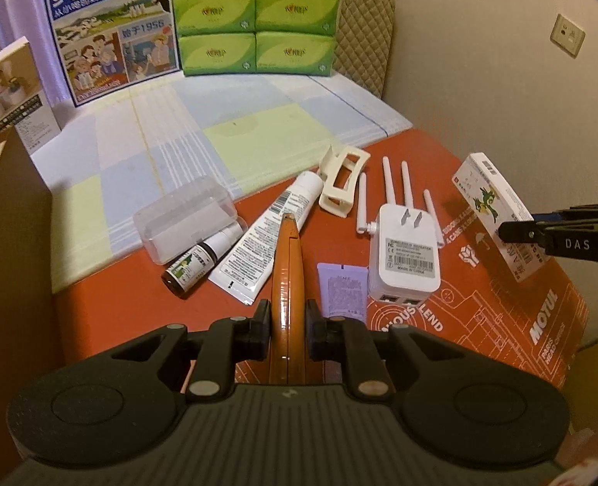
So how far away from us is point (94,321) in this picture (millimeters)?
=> 202 mm
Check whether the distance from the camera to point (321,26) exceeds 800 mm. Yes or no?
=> no
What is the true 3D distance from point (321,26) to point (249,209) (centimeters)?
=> 33.9 cm
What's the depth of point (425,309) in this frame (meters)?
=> 0.239 m
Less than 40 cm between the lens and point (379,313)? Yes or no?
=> yes
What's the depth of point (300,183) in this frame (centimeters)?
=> 27.5 cm
